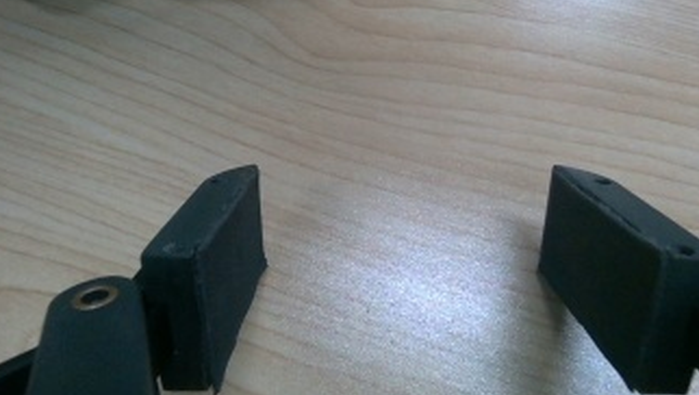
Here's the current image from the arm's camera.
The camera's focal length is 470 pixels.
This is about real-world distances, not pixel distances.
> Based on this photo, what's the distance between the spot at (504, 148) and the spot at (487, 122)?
0.9 cm
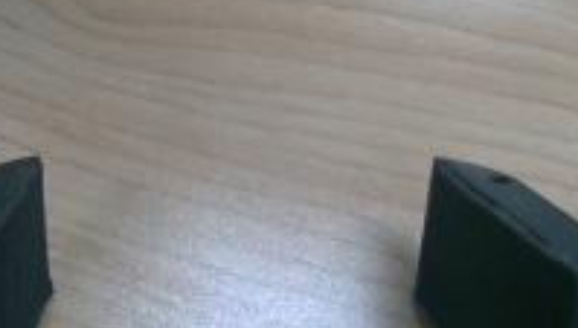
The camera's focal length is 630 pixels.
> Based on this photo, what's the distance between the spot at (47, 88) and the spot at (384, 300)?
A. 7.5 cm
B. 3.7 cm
A
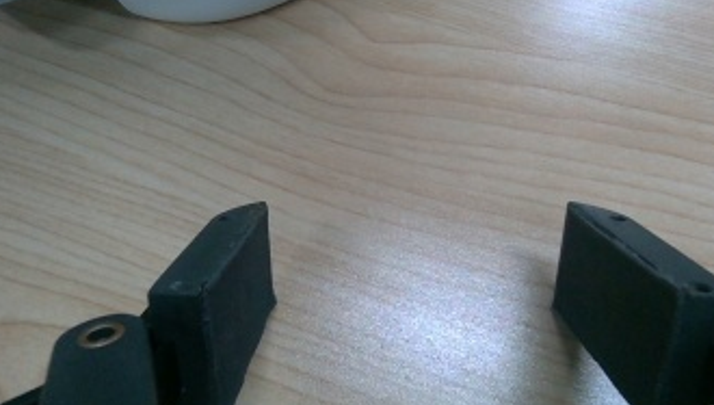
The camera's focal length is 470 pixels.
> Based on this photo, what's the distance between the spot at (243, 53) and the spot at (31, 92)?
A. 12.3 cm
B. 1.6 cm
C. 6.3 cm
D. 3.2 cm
C
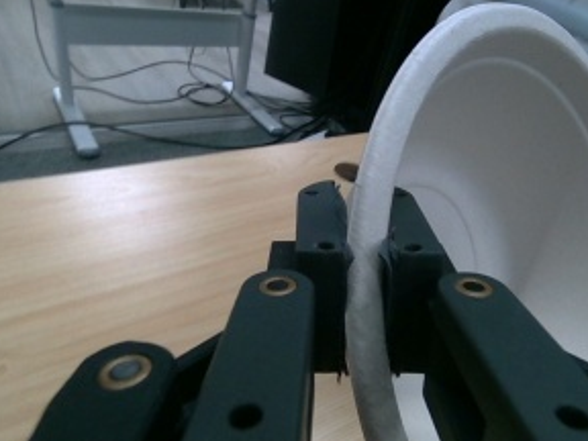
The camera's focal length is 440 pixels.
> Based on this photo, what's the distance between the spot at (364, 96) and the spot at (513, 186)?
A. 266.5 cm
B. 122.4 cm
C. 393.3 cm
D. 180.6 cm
D
